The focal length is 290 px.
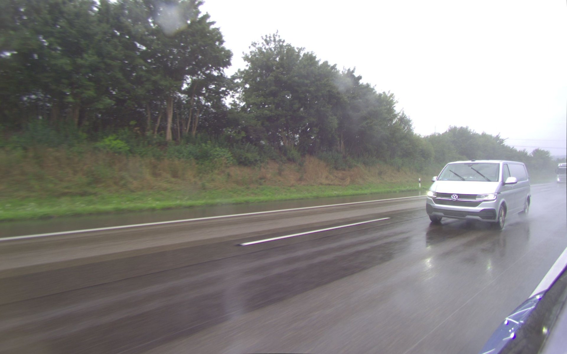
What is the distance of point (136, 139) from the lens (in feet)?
60.4

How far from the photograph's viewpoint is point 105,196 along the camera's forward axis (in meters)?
13.7

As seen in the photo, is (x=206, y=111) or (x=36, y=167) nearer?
(x=36, y=167)

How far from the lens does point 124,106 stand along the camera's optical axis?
18744 millimetres

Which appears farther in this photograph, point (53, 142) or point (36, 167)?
point (53, 142)

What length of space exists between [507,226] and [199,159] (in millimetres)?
16638

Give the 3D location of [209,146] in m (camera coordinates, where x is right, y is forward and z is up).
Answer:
(-5.11, 21.38, 1.93)

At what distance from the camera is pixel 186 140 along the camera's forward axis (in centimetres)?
2153

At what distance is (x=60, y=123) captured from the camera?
16.7m

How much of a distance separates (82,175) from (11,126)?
518cm

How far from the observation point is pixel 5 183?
12.3 metres

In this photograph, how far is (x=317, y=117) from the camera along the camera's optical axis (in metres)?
30.9

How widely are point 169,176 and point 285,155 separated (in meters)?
12.3

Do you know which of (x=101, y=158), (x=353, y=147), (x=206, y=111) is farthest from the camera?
(x=353, y=147)

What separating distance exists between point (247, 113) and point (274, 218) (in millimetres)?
16764

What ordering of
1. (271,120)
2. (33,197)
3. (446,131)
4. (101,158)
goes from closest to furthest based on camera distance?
1. (33,197)
2. (101,158)
3. (271,120)
4. (446,131)

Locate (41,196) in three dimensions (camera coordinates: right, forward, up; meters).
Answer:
(-10.15, 12.51, -0.92)

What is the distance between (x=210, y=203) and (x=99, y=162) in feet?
20.5

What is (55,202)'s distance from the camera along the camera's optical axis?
487 inches

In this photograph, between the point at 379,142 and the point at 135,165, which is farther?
the point at 379,142

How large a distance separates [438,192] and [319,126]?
2058cm

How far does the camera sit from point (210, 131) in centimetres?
2580

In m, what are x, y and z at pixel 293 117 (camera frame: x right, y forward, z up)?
(1.36, 28.14, 5.15)
